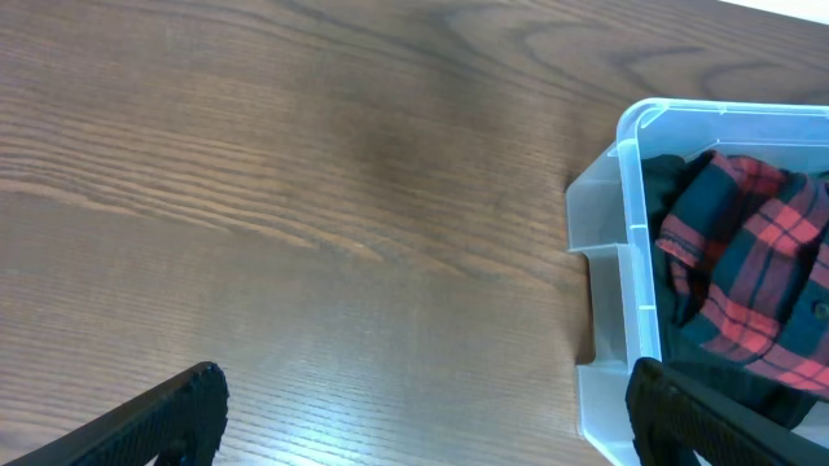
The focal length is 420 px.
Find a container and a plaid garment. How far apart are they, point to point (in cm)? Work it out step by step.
Container: pixel (779, 133), depth ~ 30.3 cm
Plaid garment: pixel (744, 238), depth ~ 29.5 cm
Difference across the image ~ 8.3 cm
Depth difference = 30.3 - 29.5 = 0.8 cm
Distance = sqrt(difference across the image**2 + depth difference**2) = sqrt(8.3**2 + 0.8**2) = 8.3 cm
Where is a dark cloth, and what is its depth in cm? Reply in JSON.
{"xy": [781, 403], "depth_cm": 33.1}
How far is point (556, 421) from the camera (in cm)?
36.6
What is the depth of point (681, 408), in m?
0.07
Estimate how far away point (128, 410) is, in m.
0.07
